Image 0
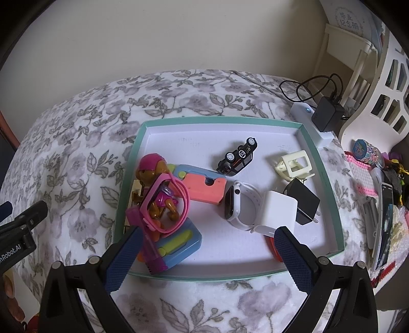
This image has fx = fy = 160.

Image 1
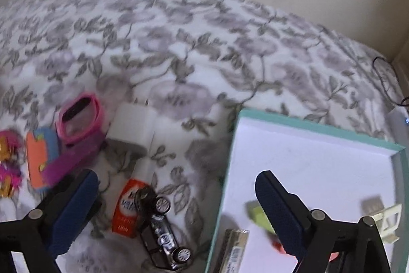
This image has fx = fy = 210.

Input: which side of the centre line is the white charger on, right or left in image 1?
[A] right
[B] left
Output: [B]
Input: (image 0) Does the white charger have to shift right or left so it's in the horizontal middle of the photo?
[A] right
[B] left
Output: [B]
